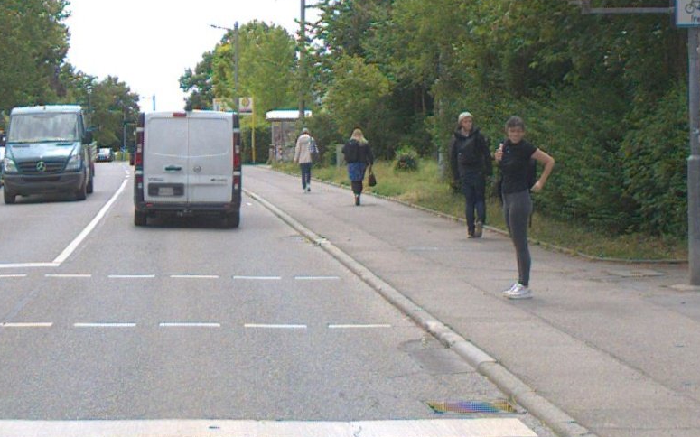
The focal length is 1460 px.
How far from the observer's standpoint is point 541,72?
26.3m

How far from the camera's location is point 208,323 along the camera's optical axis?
1213 centimetres

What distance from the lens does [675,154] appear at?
18454mm

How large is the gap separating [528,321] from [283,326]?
6.59 feet

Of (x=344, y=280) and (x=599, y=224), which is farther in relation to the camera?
(x=599, y=224)

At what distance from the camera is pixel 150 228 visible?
2403 cm

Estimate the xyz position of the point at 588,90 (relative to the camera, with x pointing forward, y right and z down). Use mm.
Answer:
(22058, 3554, -1831)

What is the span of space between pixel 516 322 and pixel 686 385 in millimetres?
2953

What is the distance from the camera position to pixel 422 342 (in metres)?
11.1

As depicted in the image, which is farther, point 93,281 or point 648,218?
point 648,218

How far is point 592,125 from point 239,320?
10.4m

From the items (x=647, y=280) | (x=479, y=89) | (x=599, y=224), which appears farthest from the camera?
(x=479, y=89)

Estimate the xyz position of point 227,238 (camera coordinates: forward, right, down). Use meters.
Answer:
(22.26, -1.88, 0.30)

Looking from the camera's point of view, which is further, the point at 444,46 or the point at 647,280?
the point at 444,46

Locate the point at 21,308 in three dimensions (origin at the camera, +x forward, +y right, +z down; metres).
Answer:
(13.01, -2.95, 0.77)

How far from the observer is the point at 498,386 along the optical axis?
30.2ft

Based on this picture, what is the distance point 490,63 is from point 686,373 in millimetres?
18580

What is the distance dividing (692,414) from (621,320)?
3.94 metres

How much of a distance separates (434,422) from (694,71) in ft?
39.5

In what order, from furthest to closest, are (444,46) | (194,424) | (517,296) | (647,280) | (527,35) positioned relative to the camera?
(444,46)
(527,35)
(647,280)
(517,296)
(194,424)

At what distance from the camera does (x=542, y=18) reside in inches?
850

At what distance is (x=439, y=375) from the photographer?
9.62 m

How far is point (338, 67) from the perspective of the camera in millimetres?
53446
